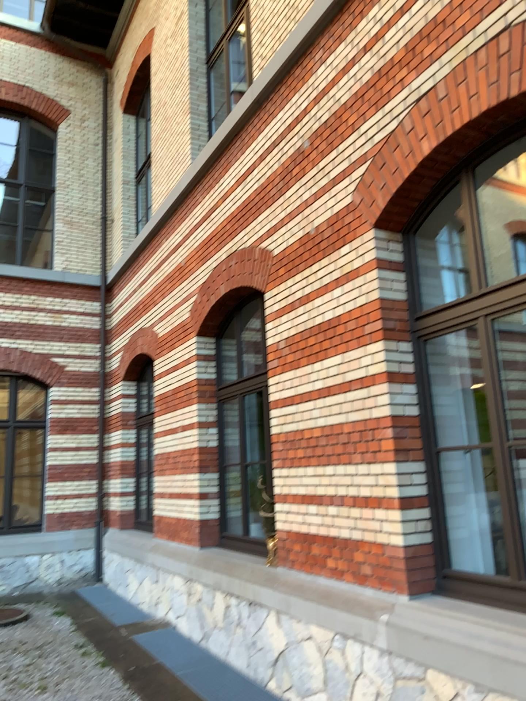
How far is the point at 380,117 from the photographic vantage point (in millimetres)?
3926

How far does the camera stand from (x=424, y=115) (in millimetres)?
3545

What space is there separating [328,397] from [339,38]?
9.00ft

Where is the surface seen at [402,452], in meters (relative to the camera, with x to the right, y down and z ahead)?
(0.88, 0.68, 3.63)

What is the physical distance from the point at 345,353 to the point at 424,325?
22.9 inches

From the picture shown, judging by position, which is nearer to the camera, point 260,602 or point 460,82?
point 460,82

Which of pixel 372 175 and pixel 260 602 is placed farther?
pixel 260 602

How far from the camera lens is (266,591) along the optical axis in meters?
4.48

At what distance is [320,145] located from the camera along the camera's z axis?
4.59 metres

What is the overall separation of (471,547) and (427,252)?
206 centimetres

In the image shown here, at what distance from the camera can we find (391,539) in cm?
355

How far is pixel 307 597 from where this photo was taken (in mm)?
4105

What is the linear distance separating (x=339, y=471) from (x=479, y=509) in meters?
0.94

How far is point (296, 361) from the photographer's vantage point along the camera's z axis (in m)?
4.64

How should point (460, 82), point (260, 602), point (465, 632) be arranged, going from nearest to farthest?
1. point (465, 632)
2. point (460, 82)
3. point (260, 602)

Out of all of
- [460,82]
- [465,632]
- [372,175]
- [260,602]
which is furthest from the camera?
[260,602]

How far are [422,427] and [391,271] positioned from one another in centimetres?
106

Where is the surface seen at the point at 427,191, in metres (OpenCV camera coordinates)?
(1.09, -1.00, 3.81)

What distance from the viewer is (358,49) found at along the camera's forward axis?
4.19 m

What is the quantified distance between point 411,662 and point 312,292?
2565mm

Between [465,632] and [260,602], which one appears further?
[260,602]

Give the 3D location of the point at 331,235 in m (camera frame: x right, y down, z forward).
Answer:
(0.53, -0.82, 4.41)

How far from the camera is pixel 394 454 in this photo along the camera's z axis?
11.9 ft
